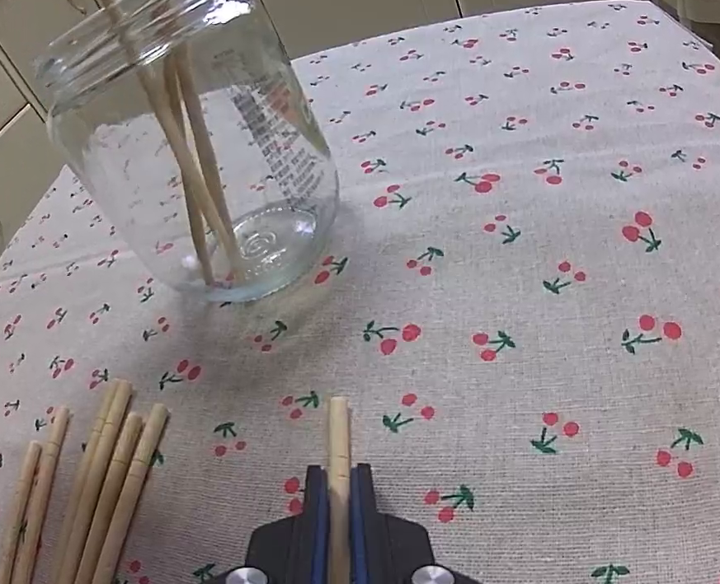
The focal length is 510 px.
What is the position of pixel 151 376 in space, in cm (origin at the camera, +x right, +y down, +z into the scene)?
(-8.0, 3.1, 18.2)

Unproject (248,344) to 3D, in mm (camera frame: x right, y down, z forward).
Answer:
(-39, 18, 177)

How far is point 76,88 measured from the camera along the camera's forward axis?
127mm

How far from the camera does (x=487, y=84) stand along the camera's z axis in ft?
0.822

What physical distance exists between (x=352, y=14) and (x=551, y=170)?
884 mm

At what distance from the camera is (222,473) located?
141 millimetres

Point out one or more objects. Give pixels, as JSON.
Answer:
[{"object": "glass jar", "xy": [205, 137]}]

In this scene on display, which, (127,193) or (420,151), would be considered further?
(420,151)

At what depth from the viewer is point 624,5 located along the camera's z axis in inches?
10.96

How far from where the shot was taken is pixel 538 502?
0.352ft

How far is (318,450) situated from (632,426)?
0.086 m

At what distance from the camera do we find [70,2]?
0.908 meters

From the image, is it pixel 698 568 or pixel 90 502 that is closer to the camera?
pixel 698 568

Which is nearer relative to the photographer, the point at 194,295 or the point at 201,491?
the point at 201,491

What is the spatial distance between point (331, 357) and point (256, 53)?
0.328 feet

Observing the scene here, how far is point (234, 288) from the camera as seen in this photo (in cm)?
18.7

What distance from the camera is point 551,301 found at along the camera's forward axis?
148mm

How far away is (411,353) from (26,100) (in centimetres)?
147.8
